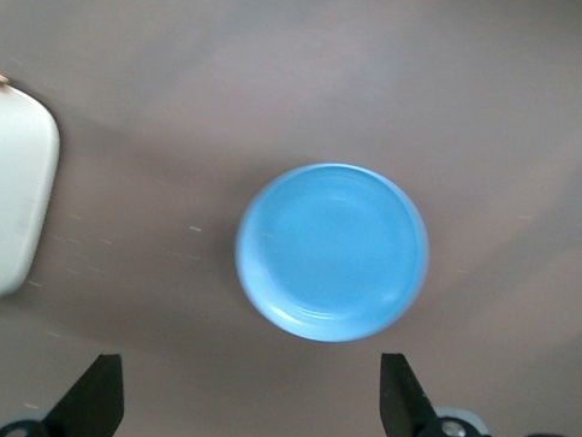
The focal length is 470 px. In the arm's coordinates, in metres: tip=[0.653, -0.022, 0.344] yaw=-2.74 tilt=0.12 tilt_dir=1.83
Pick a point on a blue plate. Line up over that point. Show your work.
Blue plate: pixel (332, 242)
Going straight down, the gripper lands at: (277, 183)
Gap right in the image ≈ 0.059 m
Gap up in the image ≈ -0.069 m
Image right, in the arm's axes = (cos(yaw), sin(yaw)) = (cos(-2.74), sin(-2.74)) = (-0.920, -0.391)
Image up, in the arm's axes = (-sin(yaw), cos(yaw)) = (0.391, -0.920)
Move = gap right * image right + gap up * image up = 0.059 * (-0.920, -0.391) + (-0.069) * (0.391, -0.920) = (-0.081, 0.040) m
Goal = tip + move = (0.653, -0.022) + (-0.081, 0.040) = (0.572, 0.018) m
Distance to move = sqrt((-0.081)^2 + 0.040^2) = 0.090 m
Lined up before the move (within 0.02 m)? 0.090 >= 0.02, so no
